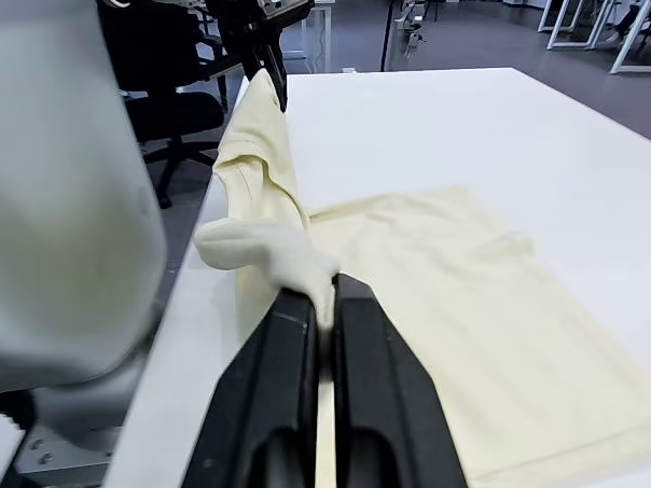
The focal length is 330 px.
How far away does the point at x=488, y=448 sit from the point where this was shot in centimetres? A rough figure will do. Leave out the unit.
19
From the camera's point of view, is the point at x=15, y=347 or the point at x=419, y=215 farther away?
point at x=419, y=215
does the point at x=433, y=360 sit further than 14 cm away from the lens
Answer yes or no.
Yes
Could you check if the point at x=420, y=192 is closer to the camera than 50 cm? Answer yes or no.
Yes
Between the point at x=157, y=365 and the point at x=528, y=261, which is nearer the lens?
point at x=157, y=365
